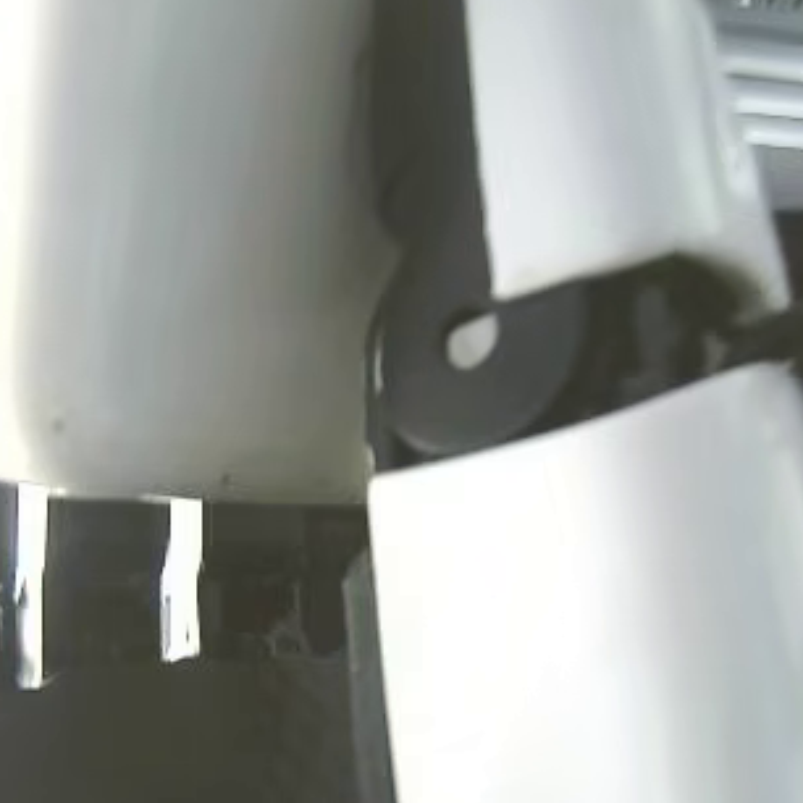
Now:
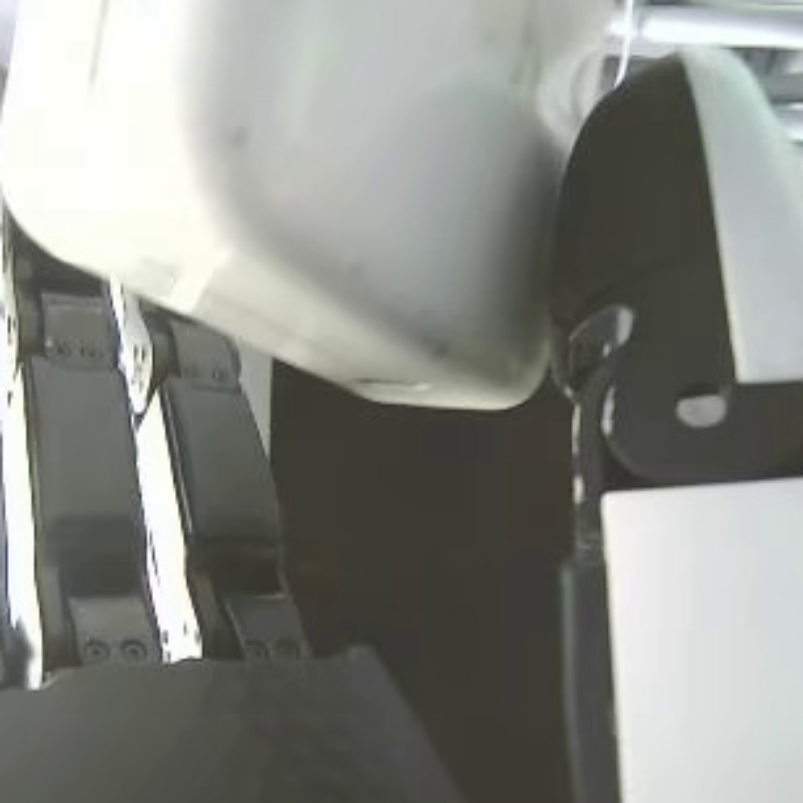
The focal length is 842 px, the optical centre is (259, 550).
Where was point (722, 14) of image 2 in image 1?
out of view
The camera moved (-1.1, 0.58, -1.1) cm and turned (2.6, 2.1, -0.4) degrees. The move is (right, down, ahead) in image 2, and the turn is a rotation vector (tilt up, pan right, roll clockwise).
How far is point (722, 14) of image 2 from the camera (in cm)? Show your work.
In image 1: out of view, so can't triangulate
Estimated depth ≈ 17.7 cm
